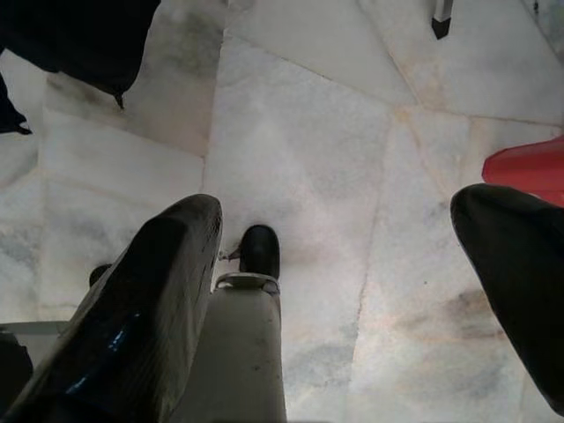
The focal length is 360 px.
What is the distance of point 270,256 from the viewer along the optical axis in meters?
0.604

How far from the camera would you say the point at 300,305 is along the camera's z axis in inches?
25.14

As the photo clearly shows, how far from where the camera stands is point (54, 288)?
62.0 centimetres

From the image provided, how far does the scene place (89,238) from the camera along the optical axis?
24.29 inches

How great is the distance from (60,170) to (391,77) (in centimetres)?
60.2

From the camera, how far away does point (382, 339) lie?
651 mm

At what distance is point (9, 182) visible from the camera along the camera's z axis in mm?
606

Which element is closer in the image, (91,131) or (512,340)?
(512,340)

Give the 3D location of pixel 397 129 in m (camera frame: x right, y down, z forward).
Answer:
(0.203, -0.138, 0.631)

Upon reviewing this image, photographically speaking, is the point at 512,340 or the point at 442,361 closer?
the point at 512,340

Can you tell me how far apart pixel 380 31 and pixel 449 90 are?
16.3 centimetres

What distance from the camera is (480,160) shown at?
63.9 cm

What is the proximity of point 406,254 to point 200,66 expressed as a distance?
1.629ft

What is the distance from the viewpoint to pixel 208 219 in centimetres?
8.7

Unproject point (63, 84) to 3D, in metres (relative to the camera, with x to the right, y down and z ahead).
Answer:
(-0.377, -0.211, 0.601)

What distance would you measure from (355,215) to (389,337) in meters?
0.236

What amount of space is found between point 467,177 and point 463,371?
1.207 feet

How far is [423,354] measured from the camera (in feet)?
2.156

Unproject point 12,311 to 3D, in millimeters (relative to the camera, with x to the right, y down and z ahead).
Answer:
(-478, 184, 621)

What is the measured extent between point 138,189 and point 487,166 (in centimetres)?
61.5

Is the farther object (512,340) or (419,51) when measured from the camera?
(419,51)
